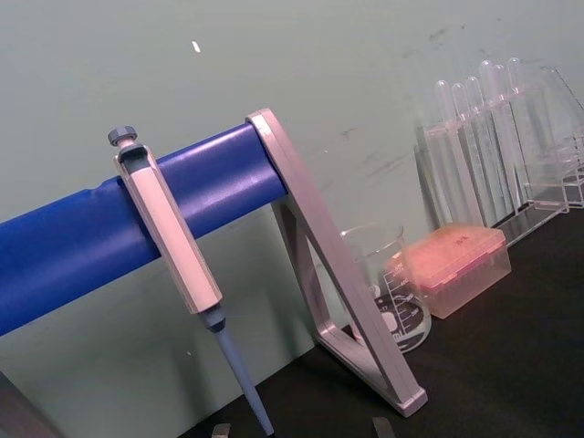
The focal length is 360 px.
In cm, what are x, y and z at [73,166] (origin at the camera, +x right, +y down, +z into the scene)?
(-23.9, -5.1, 38.7)

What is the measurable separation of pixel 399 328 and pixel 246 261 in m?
0.20

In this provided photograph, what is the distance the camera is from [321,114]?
1.604ft

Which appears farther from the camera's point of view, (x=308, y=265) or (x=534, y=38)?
(x=534, y=38)

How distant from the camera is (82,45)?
0.38m

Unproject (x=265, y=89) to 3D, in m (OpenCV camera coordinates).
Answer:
(-0.036, -0.158, 0.458)

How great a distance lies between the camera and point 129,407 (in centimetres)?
41.9

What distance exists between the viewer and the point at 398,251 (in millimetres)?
421

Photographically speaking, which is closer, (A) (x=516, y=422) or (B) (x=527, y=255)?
(A) (x=516, y=422)

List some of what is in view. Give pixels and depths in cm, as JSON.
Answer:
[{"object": "pipette", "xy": [169, 233], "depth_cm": 23.0}]

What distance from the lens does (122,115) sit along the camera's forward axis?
0.40m

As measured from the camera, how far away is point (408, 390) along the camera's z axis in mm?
338

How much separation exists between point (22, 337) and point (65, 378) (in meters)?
0.06

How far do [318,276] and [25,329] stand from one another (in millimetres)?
324

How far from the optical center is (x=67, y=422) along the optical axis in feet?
1.30

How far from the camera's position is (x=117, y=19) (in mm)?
389

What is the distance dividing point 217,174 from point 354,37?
34.9cm

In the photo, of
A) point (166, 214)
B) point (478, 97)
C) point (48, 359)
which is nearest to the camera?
point (166, 214)
